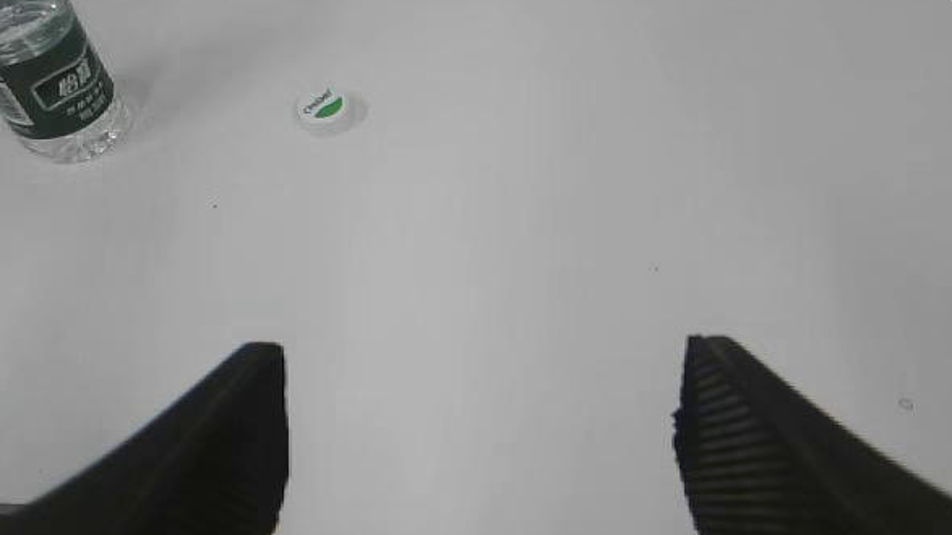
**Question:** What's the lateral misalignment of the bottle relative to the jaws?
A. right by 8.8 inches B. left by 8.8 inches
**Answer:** B

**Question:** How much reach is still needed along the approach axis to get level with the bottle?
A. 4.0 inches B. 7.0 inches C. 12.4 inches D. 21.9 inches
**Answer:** C

